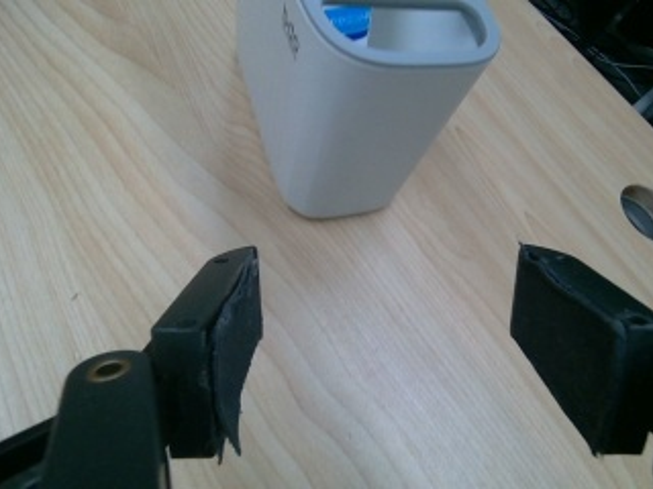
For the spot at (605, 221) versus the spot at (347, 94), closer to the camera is the spot at (347, 94).
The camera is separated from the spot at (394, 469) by 19.4 cm.
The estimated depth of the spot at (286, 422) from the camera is 19.4 cm.
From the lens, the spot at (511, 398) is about 22.2 cm away.
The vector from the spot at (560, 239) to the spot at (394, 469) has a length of 18.0 cm.
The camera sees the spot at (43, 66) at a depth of 25.0 cm.
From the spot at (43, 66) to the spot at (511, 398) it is 30.7 cm.
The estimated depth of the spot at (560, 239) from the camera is 27.9 cm.
